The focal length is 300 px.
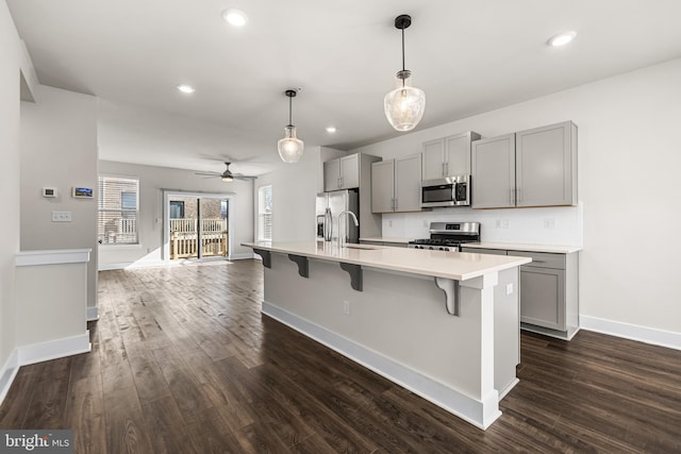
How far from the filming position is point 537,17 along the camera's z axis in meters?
2.19

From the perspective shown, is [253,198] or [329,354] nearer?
[329,354]

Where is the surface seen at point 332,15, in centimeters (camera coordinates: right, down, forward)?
(-6, -153, 219)

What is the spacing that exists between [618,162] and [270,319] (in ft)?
13.2

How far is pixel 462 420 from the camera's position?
1.74 meters

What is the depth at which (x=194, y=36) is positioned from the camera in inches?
95.1

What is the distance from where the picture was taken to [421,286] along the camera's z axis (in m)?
2.02

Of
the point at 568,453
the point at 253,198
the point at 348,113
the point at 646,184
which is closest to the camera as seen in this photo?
the point at 568,453

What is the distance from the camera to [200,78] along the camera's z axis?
311 cm

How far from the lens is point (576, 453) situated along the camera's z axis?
148 centimetres

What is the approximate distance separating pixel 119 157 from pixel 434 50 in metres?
7.16

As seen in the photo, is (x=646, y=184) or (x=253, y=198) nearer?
(x=646, y=184)

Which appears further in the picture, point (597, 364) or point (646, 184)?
point (646, 184)

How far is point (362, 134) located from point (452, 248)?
2.47m

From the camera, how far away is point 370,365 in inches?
92.7

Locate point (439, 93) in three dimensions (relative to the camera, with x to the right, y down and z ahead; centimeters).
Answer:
(113, -152, 345)

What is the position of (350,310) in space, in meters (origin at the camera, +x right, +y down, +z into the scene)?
(0.09, 0.72, 2.59)

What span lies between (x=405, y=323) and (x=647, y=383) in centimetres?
175

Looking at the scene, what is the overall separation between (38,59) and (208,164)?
4817mm

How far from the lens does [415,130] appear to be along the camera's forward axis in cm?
488

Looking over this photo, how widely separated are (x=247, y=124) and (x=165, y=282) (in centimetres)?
343

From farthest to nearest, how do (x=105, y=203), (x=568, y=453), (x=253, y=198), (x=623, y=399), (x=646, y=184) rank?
(x=253, y=198) → (x=105, y=203) → (x=646, y=184) → (x=623, y=399) → (x=568, y=453)

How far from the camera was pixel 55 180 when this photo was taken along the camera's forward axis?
11.1 feet
